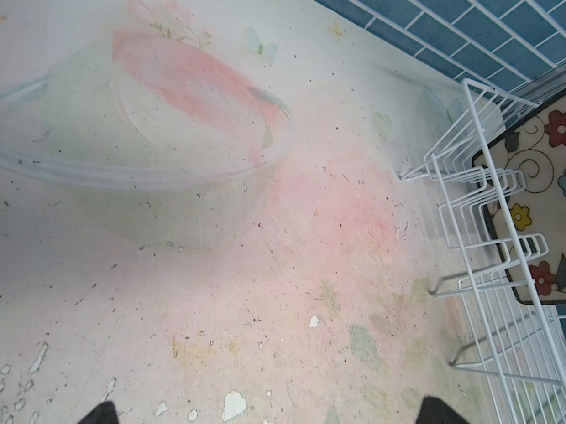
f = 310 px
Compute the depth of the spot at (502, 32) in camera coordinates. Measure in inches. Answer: 22.3
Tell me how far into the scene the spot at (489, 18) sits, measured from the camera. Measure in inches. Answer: 21.2
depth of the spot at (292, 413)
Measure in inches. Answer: 9.8
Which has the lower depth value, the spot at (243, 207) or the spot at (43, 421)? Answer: spot at (43, 421)
